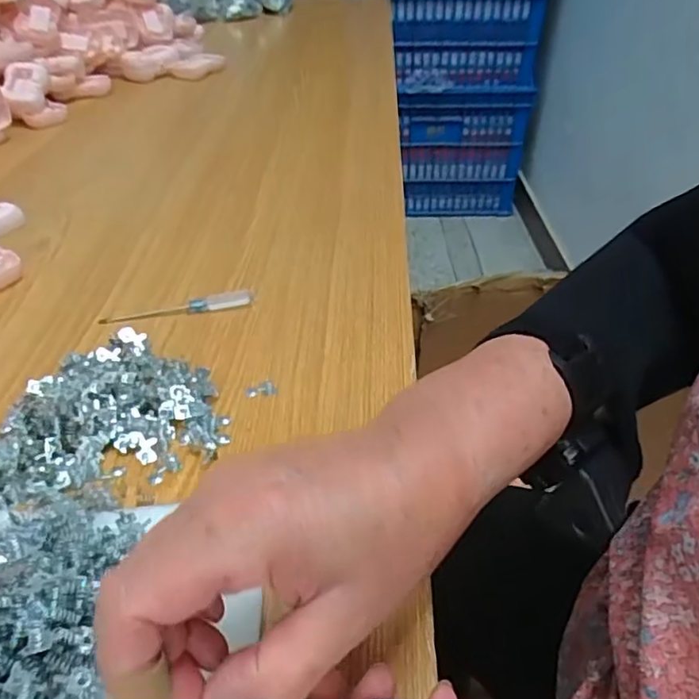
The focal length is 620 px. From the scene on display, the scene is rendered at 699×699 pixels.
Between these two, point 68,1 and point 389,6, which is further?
point 389,6

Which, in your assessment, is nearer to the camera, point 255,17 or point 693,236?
point 693,236

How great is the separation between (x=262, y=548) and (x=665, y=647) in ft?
0.639

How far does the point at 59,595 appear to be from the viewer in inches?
10.44

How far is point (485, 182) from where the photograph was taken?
2270 mm

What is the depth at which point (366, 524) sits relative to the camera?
0.634 feet

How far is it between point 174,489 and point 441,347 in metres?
0.831

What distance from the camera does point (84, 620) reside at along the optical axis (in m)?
0.262

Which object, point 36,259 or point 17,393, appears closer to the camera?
point 17,393

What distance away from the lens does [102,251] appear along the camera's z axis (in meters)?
0.593

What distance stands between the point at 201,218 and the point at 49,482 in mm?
363

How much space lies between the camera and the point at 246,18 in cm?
130.5

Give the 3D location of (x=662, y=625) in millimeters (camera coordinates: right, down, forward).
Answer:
(138, 123, 261)

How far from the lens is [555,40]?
204.4cm

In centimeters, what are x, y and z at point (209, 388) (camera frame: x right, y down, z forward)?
(-9.4, 2.8, 41.8)

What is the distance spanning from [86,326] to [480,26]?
67.65 inches

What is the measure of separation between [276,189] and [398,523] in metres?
0.516

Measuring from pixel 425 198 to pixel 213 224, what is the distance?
5.733 ft

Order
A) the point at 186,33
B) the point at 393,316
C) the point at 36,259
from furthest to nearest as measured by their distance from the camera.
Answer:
the point at 186,33, the point at 36,259, the point at 393,316

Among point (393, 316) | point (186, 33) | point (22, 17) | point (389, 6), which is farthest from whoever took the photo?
point (389, 6)

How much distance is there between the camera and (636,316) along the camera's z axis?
0.387 meters

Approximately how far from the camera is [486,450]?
230 mm

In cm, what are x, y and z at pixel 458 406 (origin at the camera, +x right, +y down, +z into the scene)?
(4.2, 2.3, 24.0)
